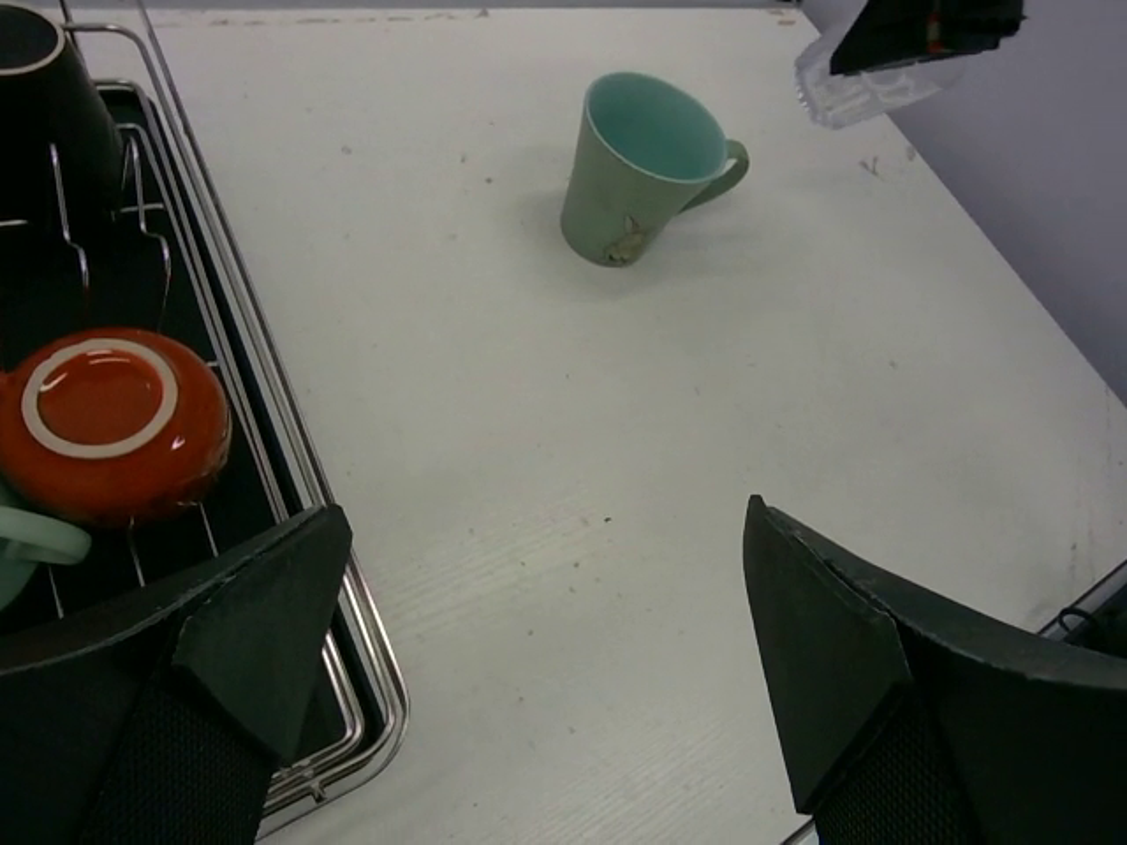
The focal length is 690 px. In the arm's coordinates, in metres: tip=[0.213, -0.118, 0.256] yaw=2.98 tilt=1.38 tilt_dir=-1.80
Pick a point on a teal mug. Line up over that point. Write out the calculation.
Teal mug: at (655, 154)
Going straight down, the gripper lands at: (407, 707)
Gap right in the picture ≈ 0.133 m
Gap up in the picture ≈ 0.389 m
Picture right, in the arm's axes = (cos(yaw), sin(yaw)) = (cos(2.98), sin(2.98)) = (-0.987, 0.161)
Picture up, in the arm's axes = (-sin(yaw), cos(yaw)) = (-0.161, -0.987)
Move = gap right × picture right + gap up × picture up = 0.133 × (-0.987, 0.161) + 0.389 × (-0.161, -0.987) = (-0.194, -0.363) m
New position = tip + move = (0.213, -0.118) + (-0.194, -0.363) = (0.019, -0.481) m
Distance to move = √((-0.194)² + (-0.363)²) = 0.412 m
Lined up before the move (within 0.02 m)? 0.412 ≥ 0.02, so no
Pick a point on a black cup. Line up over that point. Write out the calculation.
Black cup: at (53, 104)
Going straight down, the gripper lands at: (407, 707)
Gap right in the picture ≈ -0.197 m
Gap up in the picture ≈ 0.226 m
Picture right, in the arm's axes = (cos(yaw), sin(yaw)) = (cos(2.98), sin(2.98)) = (-0.987, 0.161)
Picture up, in the arm's axes = (-sin(yaw), cos(yaw)) = (-0.161, -0.987)
Move = gap right × picture right + gap up × picture up = -0.197 × (-0.987, 0.161) + 0.226 × (-0.161, -0.987) = (0.158, -0.255) m
New position = tip + move = (0.213, -0.118) + (0.158, -0.255) = (0.371, -0.373) m
Distance to move = √(0.158² + (-0.255)²) = 0.300 m
Lined up before the move (within 0.02 m)? 0.300 ≥ 0.02, so no
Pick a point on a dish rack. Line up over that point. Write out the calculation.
Dish rack: at (162, 268)
Going straight down, the gripper lands at: (407, 707)
Gap right in the picture ≈ -0.158 m
Gap up in the picture ≈ 0.202 m
Picture right, in the arm's axes = (cos(yaw), sin(yaw)) = (cos(2.98), sin(2.98)) = (-0.987, 0.161)
Picture up, in the arm's axes = (-sin(yaw), cos(yaw)) = (-0.161, -0.987)
Move = gap right × picture right + gap up × picture up = -0.158 × (-0.987, 0.161) + 0.202 × (-0.161, -0.987) = (0.123, -0.225) m
New position = tip + move = (0.213, -0.118) + (0.123, -0.225) = (0.336, -0.343) m
Distance to move = √(0.123² + (-0.225)²) = 0.256 m
Lined up before the move (within 0.02 m)? 0.256 ≥ 0.02, so no
